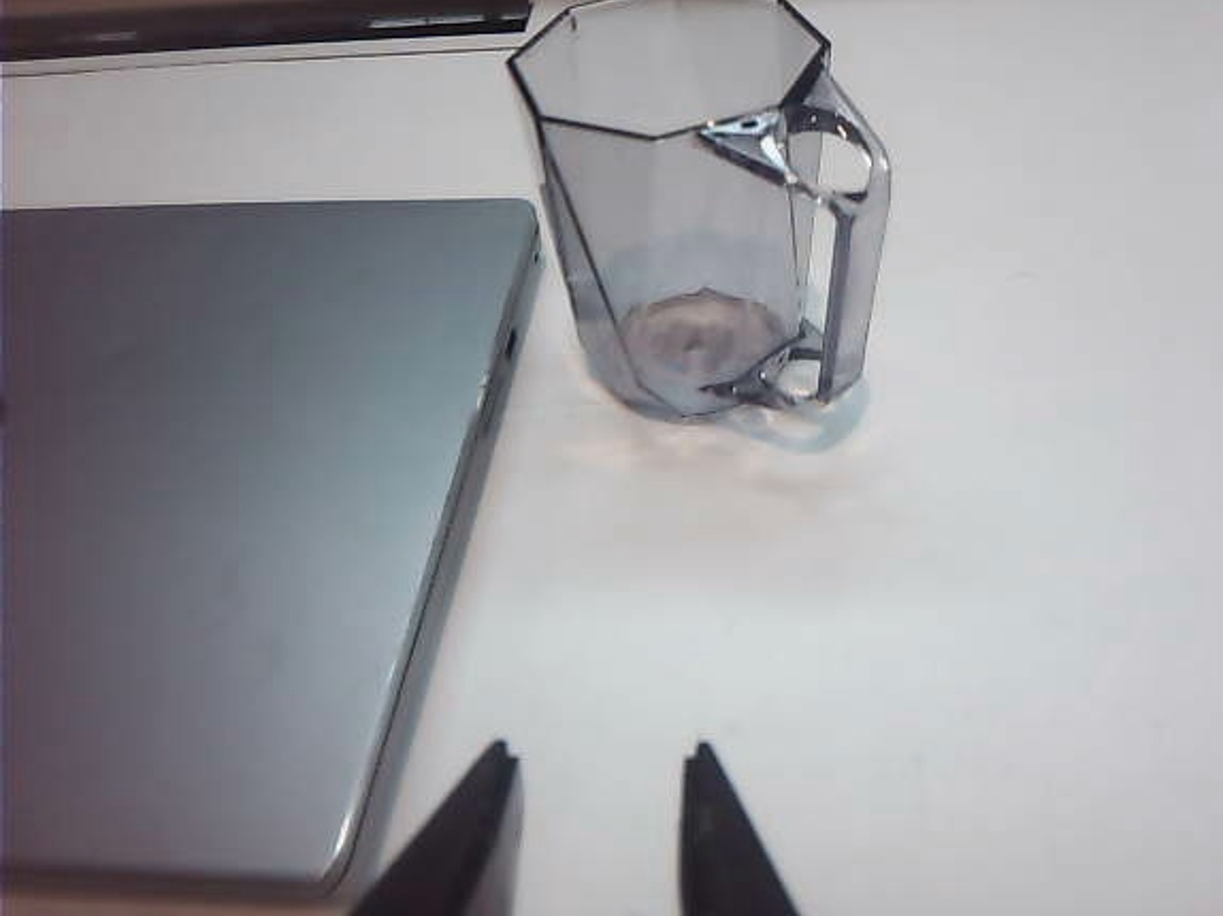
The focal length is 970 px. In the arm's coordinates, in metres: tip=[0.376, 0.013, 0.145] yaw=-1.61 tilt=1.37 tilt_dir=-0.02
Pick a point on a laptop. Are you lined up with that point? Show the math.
Laptop: at (214, 491)
Spot straight below the gripper: below the picture
Error right in the picture ≈ -0.128 m
Error up in the picture ≈ 0.126 m
Picture right, in the arm's axes = (cos(yaw), sin(yaw)) = (cos(-1.61), sin(-1.61)) = (-0.039, -0.999)
Picture up, in the arm's axes = (-sin(yaw), cos(yaw)) = (0.999, -0.039)
Move = error right * picture right + error up * picture up = -0.128 * (-0.039, -0.999) + 0.126 * (0.999, -0.039) = (0.131, 0.123) m
Goal = tip + move = (0.376, 0.013) + (0.131, 0.123) = (0.507, 0.136) m
Length of the move = sqrt(0.131^2 + 0.123^2) = 0.180 m
Lined up (within 0.02 m)? 0.180 >= 0.02, so no
